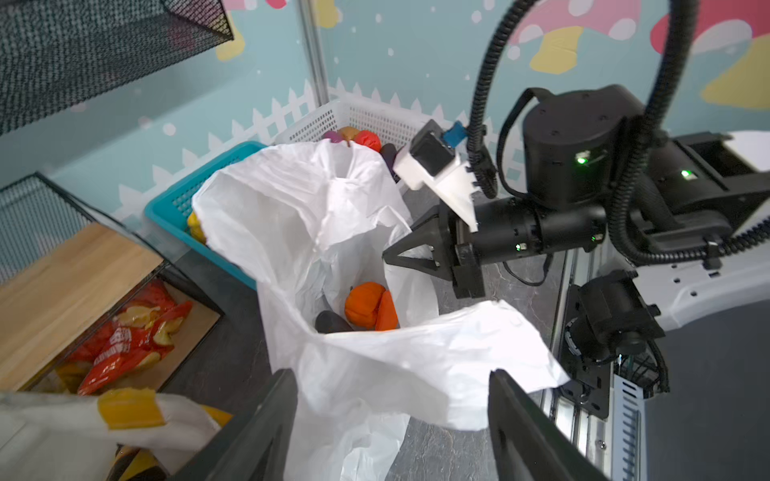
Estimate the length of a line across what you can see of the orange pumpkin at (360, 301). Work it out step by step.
Actual size ≈ 5.5 cm
Endpoints: (347, 298), (378, 307)
Size in pixels = √((378 − 347)² + (307 − 298)²) = 32 px
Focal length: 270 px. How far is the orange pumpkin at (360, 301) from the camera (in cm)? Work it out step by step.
Depth = focal length × actual size ÷ size in pixels = 270 × 5.5 ÷ 32 = 46.4 cm
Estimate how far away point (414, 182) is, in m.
0.232
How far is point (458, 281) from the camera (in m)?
0.248
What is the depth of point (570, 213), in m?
0.218
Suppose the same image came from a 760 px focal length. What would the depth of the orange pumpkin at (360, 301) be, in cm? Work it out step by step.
Depth = focal length × actual size ÷ size in pixels = 760 × 5.5 ÷ 32 = 130.6 cm
